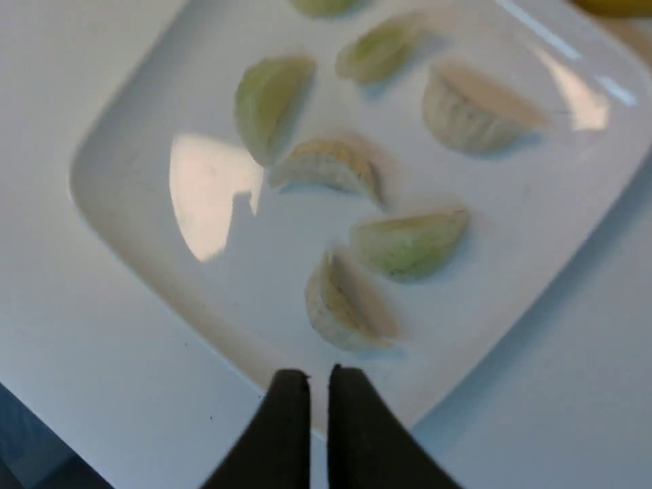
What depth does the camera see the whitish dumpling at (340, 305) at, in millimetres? 301mm.
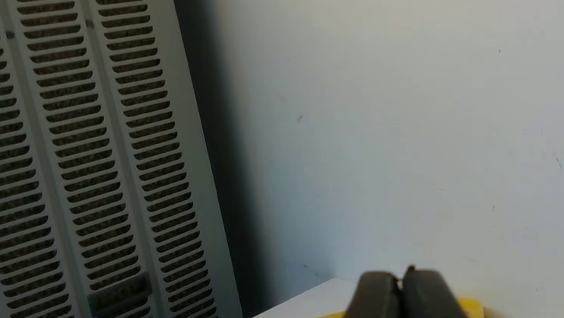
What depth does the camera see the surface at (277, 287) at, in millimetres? 1323mm.
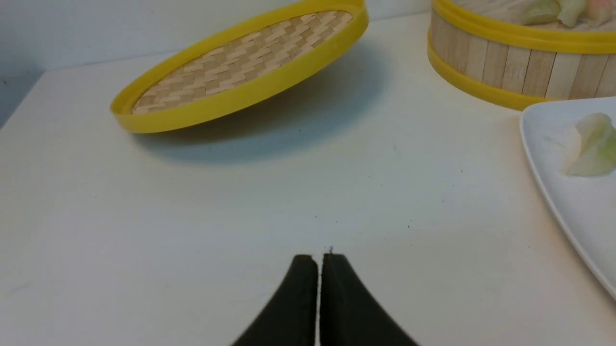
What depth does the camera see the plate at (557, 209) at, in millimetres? 266mm.
